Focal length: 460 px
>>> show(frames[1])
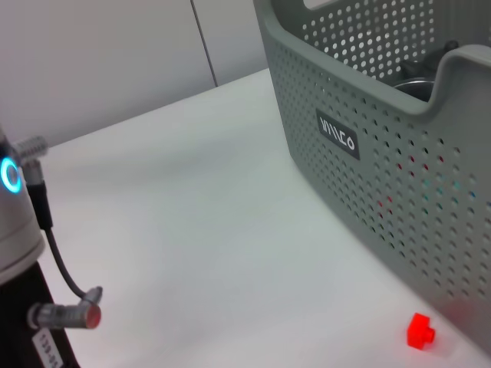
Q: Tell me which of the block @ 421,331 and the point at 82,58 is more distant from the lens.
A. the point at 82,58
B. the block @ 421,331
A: A. the point at 82,58
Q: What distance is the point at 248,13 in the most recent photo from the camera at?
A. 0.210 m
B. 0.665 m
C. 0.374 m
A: B. 0.665 m
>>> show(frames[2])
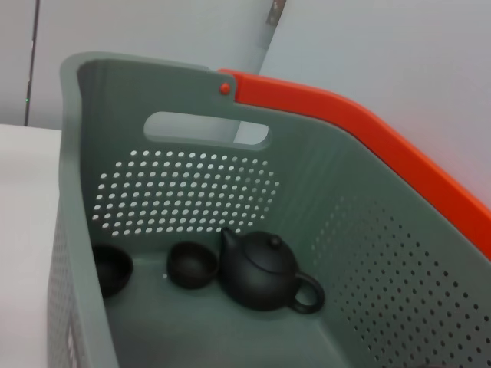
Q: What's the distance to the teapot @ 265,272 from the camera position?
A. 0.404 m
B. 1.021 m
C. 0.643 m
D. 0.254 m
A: A. 0.404 m
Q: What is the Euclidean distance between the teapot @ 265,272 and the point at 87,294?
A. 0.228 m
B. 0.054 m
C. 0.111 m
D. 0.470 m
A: A. 0.228 m
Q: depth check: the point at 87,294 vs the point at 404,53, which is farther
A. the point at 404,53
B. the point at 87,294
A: A. the point at 404,53
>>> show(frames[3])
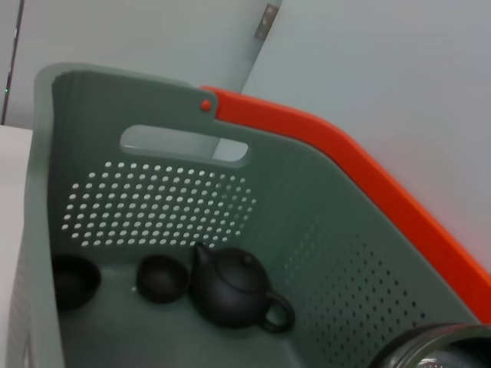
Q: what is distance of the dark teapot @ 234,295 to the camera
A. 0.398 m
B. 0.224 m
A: A. 0.398 m
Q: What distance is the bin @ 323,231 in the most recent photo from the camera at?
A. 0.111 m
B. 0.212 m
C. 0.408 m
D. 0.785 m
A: C. 0.408 m
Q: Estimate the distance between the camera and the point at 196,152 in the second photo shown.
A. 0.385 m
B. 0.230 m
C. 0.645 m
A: A. 0.385 m
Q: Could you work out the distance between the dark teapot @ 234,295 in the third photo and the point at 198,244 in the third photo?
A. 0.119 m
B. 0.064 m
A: B. 0.064 m
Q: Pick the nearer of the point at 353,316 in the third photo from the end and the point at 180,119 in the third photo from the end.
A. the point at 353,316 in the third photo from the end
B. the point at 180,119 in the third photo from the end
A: A. the point at 353,316 in the third photo from the end
